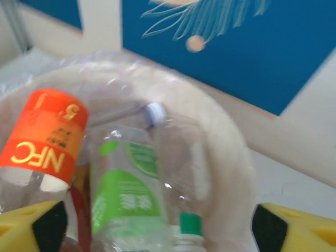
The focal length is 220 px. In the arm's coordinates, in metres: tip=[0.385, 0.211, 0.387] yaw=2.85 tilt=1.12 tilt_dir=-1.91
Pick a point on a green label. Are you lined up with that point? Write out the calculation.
Green label: pixel (121, 193)
Spot straight below the gripper: (145, 250)
Gap right in the image ≈ -0.022 m
Gap up in the image ≈ 0.039 m
Image right, in the arm's axes = (cos(yaw), sin(yaw)) = (cos(2.85), sin(2.85)) = (-0.958, 0.287)
Image up, in the arm's axes = (-sin(yaw), cos(yaw)) = (-0.287, -0.958)
Move = gap right * image right + gap up * image up = -0.022 * (-0.958, 0.287) + 0.039 * (-0.287, -0.958) = (0.010, -0.044) m
Goal = tip + move = (0.385, 0.211) + (0.010, -0.044) = (0.395, 0.167) m
Length of the move = sqrt(0.010^2 + (-0.044)^2) = 0.045 m
Lined up (within 0.02 m)? 0.045 >= 0.02, so no
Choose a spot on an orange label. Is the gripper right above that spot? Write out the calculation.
Orange label: pixel (43, 137)
Spot straight below the gripper: (145, 250)
Gap right in the image ≈ -0.088 m
Gap up in the image ≈ 0.074 m
Image right, in the arm's axes = (cos(yaw), sin(yaw)) = (cos(2.85), sin(2.85)) = (-0.958, 0.287)
Image up, in the arm's axes = (-sin(yaw), cos(yaw)) = (-0.287, -0.958)
Move = gap right * image right + gap up * image up = -0.088 * (-0.958, 0.287) + 0.074 * (-0.287, -0.958) = (0.063, -0.096) m
Goal = tip + move = (0.385, 0.211) + (0.063, -0.096) = (0.448, 0.115) m
Length of the move = sqrt(0.063^2 + (-0.096)^2) = 0.115 m
Lined up (within 0.02 m)? 0.115 >= 0.02, so no
